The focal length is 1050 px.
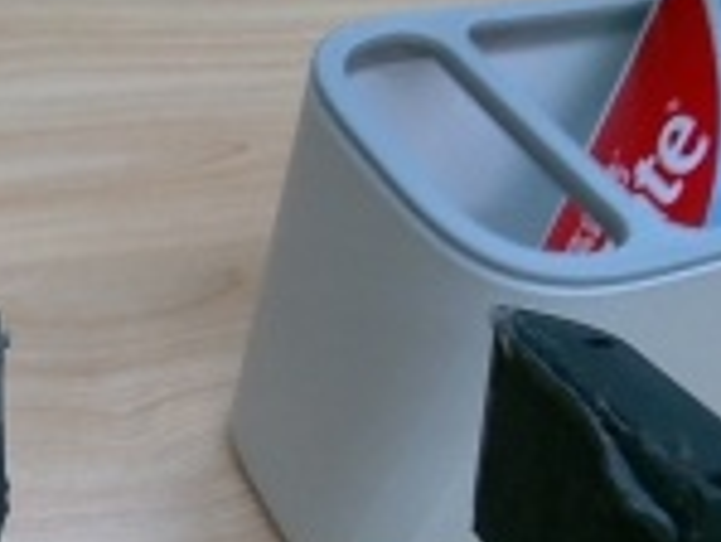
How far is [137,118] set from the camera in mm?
366

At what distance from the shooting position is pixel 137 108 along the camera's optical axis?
371mm

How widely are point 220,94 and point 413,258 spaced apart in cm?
22.3

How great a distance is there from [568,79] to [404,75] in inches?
1.98

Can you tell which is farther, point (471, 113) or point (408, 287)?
point (471, 113)

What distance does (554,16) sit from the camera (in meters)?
0.245

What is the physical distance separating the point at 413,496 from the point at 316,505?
2.8 centimetres

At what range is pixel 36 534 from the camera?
239 mm

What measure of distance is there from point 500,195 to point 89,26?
0.704ft

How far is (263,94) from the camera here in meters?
0.396

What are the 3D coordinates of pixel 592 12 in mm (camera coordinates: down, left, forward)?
(-57, -49, 251)

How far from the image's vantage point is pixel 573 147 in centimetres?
20.3

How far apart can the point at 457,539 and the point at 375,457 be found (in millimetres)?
36

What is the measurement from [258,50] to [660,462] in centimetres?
35.8

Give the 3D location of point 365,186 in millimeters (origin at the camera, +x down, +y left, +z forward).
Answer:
(-15, 0, 190)

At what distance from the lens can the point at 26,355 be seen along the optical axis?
27.8 cm

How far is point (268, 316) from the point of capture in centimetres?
23.7

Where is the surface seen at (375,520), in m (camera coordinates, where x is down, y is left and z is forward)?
(0.053, -0.002, 0.227)

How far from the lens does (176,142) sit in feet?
1.186
